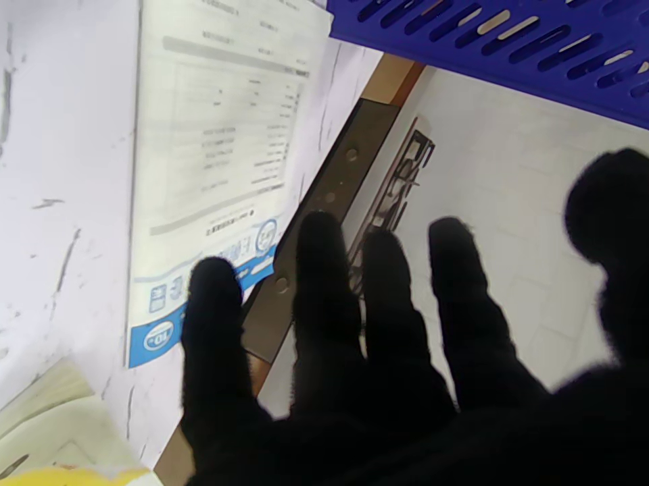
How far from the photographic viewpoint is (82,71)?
19.2 cm

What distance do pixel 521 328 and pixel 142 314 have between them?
49.9 cm

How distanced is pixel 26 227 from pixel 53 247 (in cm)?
2.1

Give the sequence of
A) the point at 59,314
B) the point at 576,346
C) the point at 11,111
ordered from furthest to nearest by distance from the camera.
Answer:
the point at 576,346 > the point at 59,314 > the point at 11,111

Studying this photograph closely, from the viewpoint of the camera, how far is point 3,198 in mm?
184

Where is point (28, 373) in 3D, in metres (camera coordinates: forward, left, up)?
(0.235, 0.178, -0.079)

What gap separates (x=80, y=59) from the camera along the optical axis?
0.188 metres

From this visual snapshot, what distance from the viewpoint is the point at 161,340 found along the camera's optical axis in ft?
1.139

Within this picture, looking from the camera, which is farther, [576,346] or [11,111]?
[576,346]

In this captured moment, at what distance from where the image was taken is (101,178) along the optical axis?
225 millimetres

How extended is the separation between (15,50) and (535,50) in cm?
28.2

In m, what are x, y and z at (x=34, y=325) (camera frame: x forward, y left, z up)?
(0.225, 0.167, -0.048)

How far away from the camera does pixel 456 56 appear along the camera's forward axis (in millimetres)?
273

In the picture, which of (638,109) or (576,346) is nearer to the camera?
(638,109)

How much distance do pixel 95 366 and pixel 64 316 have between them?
0.066 m

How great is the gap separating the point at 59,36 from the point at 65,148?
0.053 metres

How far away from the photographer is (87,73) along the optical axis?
0.194 m

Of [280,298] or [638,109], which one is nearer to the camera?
[638,109]

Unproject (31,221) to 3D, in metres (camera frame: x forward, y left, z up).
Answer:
(0.201, 0.149, 0.011)

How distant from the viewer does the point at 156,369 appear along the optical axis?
0.367 metres

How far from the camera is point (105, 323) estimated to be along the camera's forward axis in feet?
0.909

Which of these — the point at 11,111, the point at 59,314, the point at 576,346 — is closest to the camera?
the point at 11,111

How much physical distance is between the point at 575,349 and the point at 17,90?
2.124 ft
